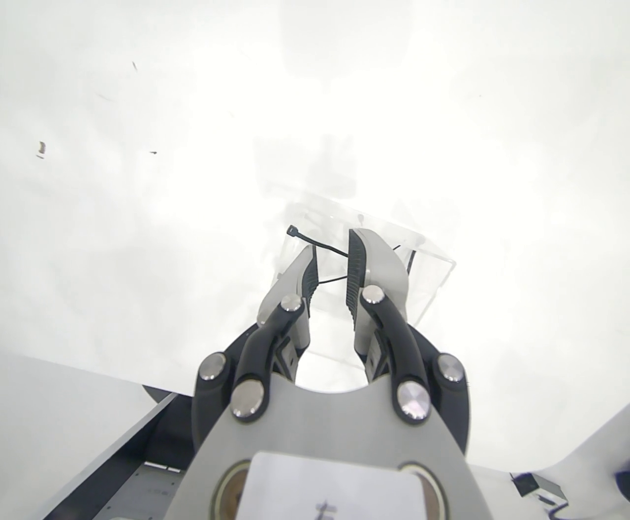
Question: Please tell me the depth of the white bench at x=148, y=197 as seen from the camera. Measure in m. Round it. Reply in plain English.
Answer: The distance between the lens and the white bench at x=148, y=197 is 0.16 m.

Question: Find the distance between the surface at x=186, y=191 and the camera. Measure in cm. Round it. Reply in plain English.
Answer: Seen from the camera, the surface at x=186, y=191 lies at a depth of 15 cm.

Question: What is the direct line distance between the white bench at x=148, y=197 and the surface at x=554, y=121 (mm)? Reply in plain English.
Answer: The Euclidean distance from the white bench at x=148, y=197 to the surface at x=554, y=121 measures 263 mm.

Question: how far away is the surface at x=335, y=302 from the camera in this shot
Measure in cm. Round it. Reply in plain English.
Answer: The distance from the camera to the surface at x=335, y=302 is 18 cm.

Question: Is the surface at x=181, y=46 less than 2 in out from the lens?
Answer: No.

